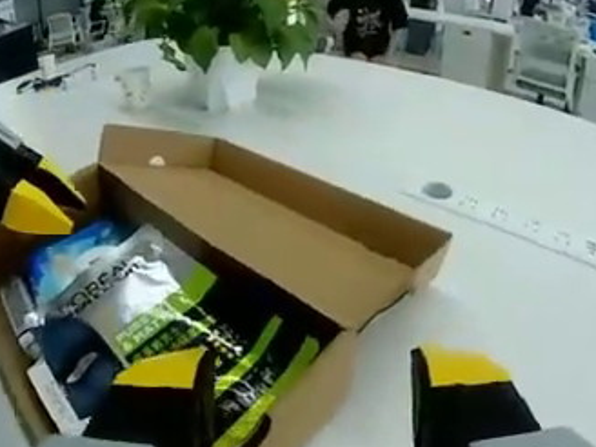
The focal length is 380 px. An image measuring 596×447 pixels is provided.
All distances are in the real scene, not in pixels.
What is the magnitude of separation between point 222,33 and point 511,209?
0.520 meters

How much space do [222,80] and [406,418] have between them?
630 mm

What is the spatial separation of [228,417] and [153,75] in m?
1.047

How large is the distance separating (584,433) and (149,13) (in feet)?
2.654

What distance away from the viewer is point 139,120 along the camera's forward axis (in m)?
0.680

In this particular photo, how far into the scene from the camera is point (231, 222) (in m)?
0.299

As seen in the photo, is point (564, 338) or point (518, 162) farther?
point (518, 162)

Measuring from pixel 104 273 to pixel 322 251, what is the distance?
0.538 feet

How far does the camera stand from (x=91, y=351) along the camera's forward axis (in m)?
0.187

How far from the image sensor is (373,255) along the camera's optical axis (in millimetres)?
329

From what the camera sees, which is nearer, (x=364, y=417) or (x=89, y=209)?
(x=364, y=417)

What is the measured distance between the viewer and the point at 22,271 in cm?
28.8

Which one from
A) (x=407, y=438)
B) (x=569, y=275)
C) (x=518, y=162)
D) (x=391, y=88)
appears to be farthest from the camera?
(x=391, y=88)

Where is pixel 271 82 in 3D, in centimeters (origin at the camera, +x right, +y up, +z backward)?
(-6.5, 33.7, -87.5)

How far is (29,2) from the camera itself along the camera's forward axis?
4.496 metres

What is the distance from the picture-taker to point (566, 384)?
22.6cm

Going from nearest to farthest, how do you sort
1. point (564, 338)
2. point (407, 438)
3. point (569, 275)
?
point (407, 438) < point (564, 338) < point (569, 275)

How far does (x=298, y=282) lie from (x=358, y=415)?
10.3 cm

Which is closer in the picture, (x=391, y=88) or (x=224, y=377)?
(x=224, y=377)

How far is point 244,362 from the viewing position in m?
0.184

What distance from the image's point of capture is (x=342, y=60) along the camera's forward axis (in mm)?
1079

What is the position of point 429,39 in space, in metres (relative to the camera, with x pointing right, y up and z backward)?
(1.636, 2.259, -4.144)

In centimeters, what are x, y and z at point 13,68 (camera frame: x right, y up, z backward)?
(-187.2, 94.8, -183.3)
